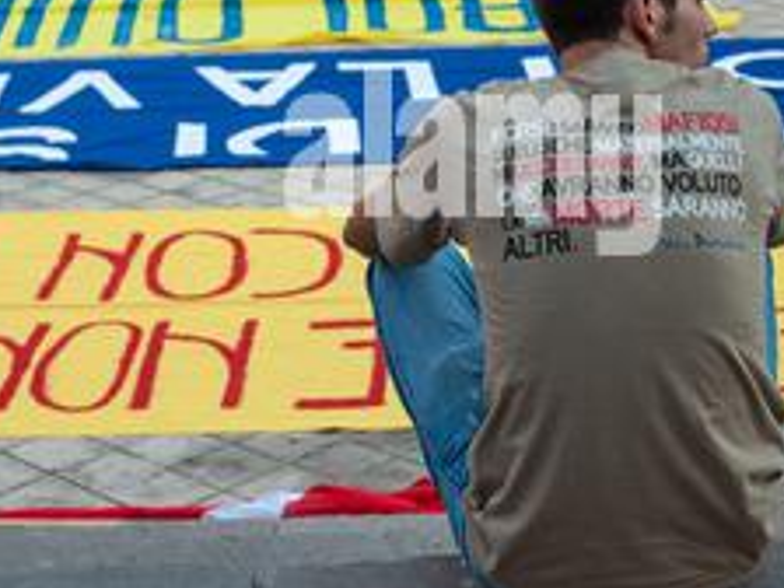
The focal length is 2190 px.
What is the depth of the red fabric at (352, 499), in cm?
434.4
